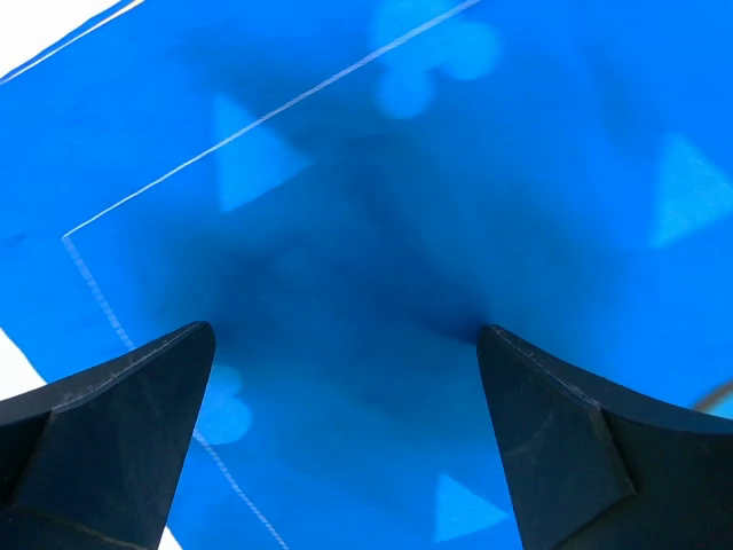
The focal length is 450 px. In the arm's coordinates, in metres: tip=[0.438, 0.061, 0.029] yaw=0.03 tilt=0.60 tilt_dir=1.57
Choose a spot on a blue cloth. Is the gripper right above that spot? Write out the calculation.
Blue cloth: pixel (520, 171)
Going straight down, the gripper lands at: (345, 326)
Gap right in the picture ~ 0.055 m
Gap up in the picture ~ 0.052 m
Picture right, in the arm's axes = (cos(yaw), sin(yaw)) = (cos(0.03), sin(0.03)) = (1.000, 0.030)
Picture up, in the arm's axes = (-sin(yaw), cos(yaw)) = (-0.030, 1.000)
Move = gap right * picture right + gap up * picture up = 0.055 * (1.000, 0.030) + 0.052 * (-0.030, 1.000) = (0.053, 0.054) m
New position = tip + move = (0.438, 0.061) + (0.053, 0.054) = (0.491, 0.115) m
Distance to move = sqrt(0.053**2 + 0.054**2) = 0.076 m
Lined up (within 0.02 m)? 0.076 >= 0.02, so no
